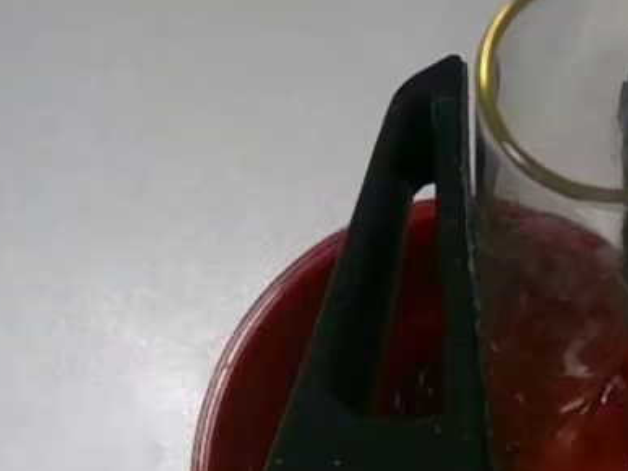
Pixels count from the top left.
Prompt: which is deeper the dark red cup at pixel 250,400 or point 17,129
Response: point 17,129

